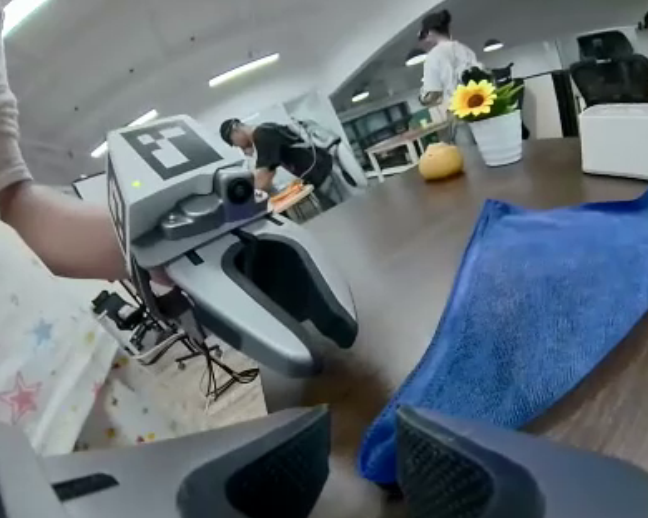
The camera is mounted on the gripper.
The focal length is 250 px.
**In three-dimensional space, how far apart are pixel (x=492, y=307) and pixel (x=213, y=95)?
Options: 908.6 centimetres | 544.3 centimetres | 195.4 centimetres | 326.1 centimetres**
544.3 centimetres

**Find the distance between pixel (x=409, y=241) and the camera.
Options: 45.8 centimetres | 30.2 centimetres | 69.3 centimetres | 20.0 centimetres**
30.2 centimetres

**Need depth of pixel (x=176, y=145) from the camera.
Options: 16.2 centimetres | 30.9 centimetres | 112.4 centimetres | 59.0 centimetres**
16.2 centimetres

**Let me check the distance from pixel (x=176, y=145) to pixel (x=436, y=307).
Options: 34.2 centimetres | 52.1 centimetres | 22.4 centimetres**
22.4 centimetres

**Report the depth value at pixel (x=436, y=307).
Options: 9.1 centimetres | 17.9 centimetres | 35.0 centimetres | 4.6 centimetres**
17.9 centimetres

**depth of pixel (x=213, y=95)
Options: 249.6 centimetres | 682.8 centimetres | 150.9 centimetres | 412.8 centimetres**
412.8 centimetres

